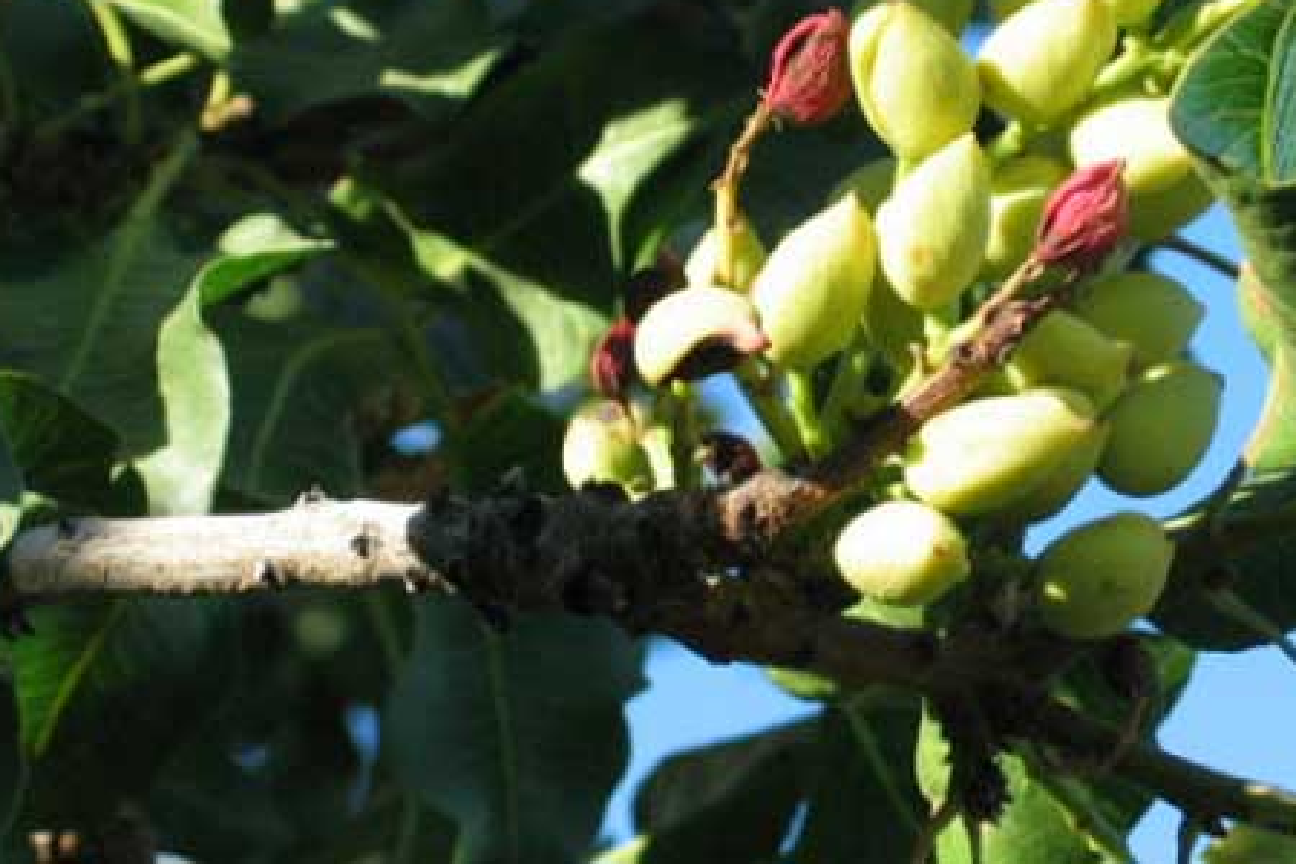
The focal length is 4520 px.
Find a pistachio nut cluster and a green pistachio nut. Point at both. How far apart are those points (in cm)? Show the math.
Pistachio nut cluster: at (946, 269), depth: about 49.7 cm
Green pistachio nut: at (1000, 450), depth: about 49.2 cm
Difference across the image: about 2.1 cm
Depth difference = 49.7 - 49.2 = 0.5 cm
Distance = sqrt(difference across the image^2 + depth difference^2) = sqrt(2.1^2 + 0.5^2) = 2.2 cm
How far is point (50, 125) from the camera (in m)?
0.70
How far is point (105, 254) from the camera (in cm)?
66.2
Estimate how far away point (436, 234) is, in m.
0.68
